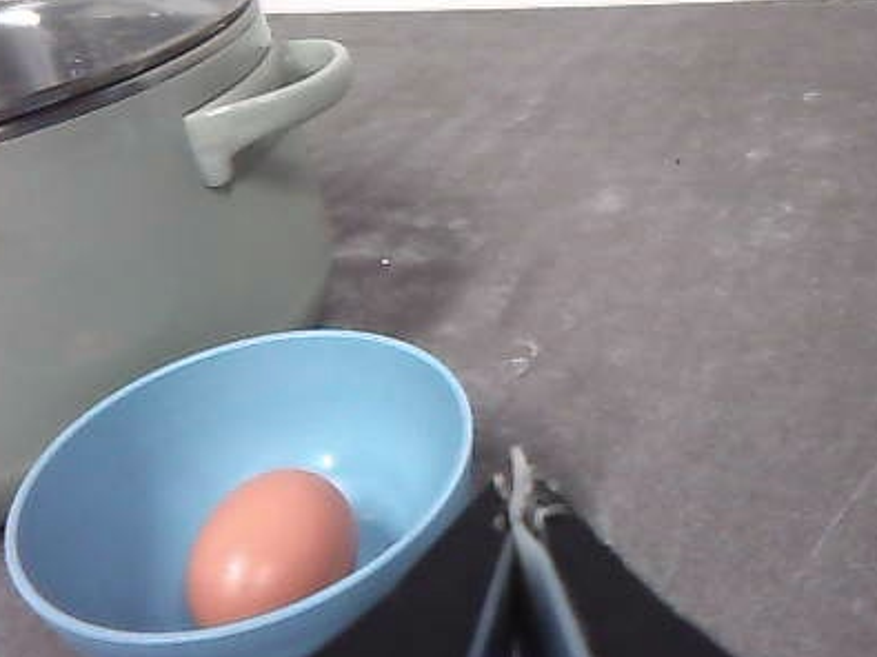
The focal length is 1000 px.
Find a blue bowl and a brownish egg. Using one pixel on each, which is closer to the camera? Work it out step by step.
Blue bowl: at (129, 487), depth: about 29.1 cm
Brownish egg: at (271, 542), depth: about 26.2 cm
Depths: 26.2 < 29.1
Answer: brownish egg
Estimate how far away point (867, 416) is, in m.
0.33
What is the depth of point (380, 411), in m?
0.31
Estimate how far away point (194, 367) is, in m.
0.31
